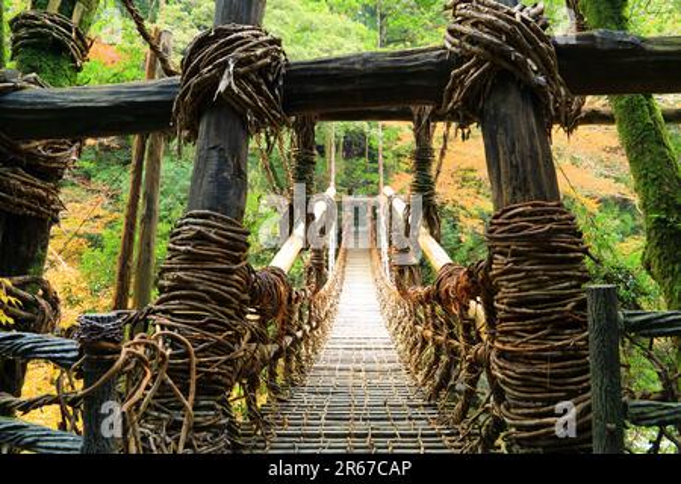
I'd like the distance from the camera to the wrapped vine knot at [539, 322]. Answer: The distance between the lens and the wrapped vine knot at [539, 322] is 3.15 m.
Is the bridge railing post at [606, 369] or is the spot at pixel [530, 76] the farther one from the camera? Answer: When the bridge railing post at [606, 369] and the spot at pixel [530, 76] are compared by camera distance, the farther is the spot at pixel [530, 76].
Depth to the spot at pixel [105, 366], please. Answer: Measured from the camera, the spot at pixel [105, 366] is 2.64 m away.
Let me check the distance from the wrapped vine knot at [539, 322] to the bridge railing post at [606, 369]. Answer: In the real scene, the wrapped vine knot at [539, 322] and the bridge railing post at [606, 369] are separated by 0.39 m, point to point.
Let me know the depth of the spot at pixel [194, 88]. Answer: The spot at pixel [194, 88] is at a depth of 3.55 m.
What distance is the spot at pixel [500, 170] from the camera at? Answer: The distance between the lens and the spot at pixel [500, 170] is 3.40 m.
